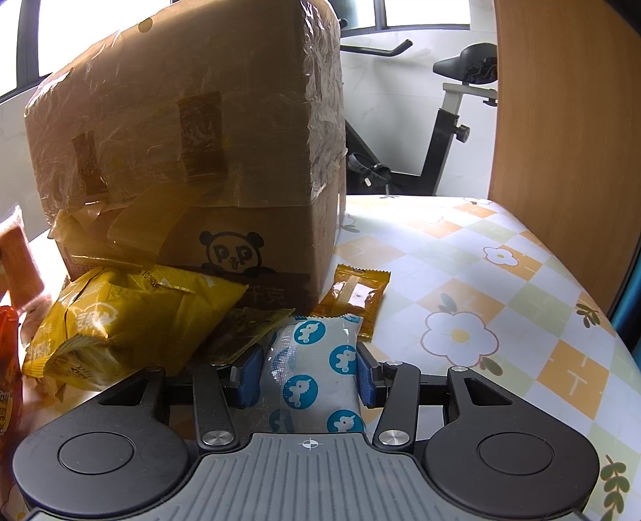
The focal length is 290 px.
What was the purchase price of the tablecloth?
The photograph does not show what the tablecloth cost.
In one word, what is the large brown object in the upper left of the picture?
Box
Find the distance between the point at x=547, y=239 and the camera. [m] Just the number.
0.39
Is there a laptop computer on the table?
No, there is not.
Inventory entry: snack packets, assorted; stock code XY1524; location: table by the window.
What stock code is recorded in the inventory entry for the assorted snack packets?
Stock code XY1524
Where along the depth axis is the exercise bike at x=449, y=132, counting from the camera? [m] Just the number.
0.74
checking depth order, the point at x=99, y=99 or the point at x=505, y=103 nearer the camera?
point at x=99, y=99
